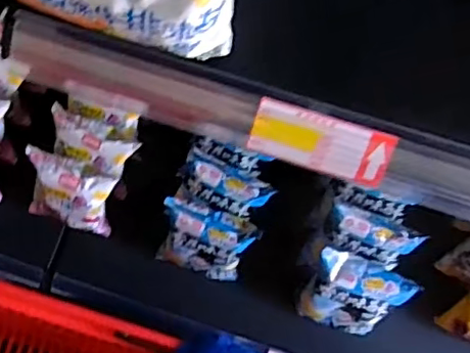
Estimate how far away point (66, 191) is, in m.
0.88
